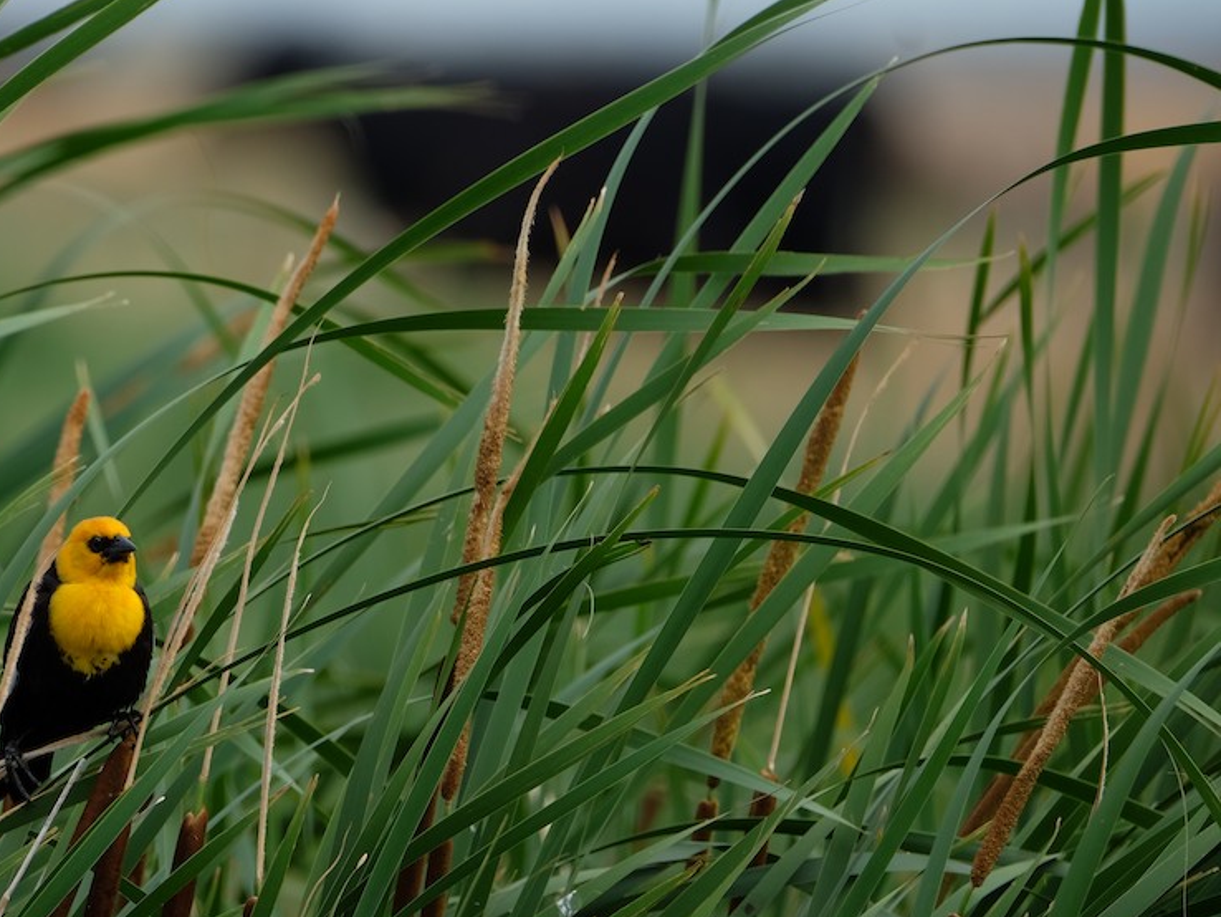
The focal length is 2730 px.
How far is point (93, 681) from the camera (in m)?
2.973
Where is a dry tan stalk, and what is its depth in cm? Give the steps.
Position in the image: (488, 489)
Opposite edges: (447, 793), (555, 161)
Apparent size = sqrt((555 - 447)^2 + (793 - 161)^2) = 641 px
Physical size: about 44.8 cm
Distance = focal length * physical size / apparent size = 2730 * 44.8 / 641 = 190.8 cm
